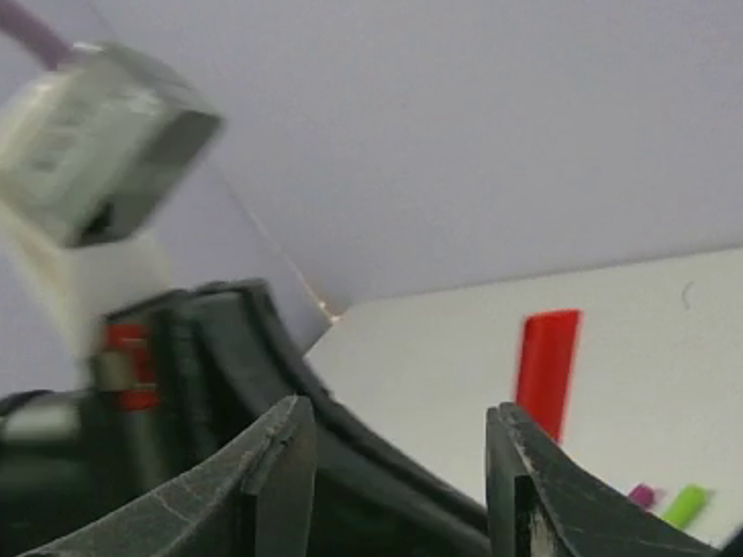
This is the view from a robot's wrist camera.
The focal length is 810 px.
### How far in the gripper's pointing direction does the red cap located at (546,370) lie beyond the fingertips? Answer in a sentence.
The red cap located at (546,370) lies ahead of the gripper tips, along the gripper axis, by 38 millimetres.

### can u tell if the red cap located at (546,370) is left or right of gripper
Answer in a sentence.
For alignment with the red cap located at (546,370), the direction of travel is right.

